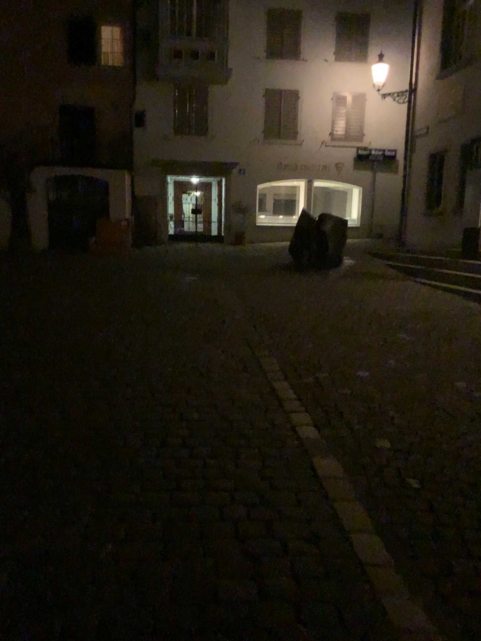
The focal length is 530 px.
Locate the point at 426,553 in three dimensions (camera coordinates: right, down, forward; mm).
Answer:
(749, 964, 2131)

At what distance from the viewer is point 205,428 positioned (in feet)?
10.5

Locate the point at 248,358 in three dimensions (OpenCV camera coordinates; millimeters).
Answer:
(74, 388, 4605)

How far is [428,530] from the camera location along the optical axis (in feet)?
7.47

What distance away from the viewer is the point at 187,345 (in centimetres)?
494

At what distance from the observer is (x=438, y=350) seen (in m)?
4.77

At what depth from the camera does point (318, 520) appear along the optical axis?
7.64 feet

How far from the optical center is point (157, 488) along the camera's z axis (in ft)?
8.23

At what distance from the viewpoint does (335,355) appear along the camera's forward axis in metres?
4.65

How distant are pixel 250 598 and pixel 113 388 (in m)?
2.20

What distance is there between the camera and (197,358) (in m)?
4.58

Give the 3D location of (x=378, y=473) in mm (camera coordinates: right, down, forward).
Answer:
(723, 833, 2762)

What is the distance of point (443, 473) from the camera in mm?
2754

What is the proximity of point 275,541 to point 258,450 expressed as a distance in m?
0.78
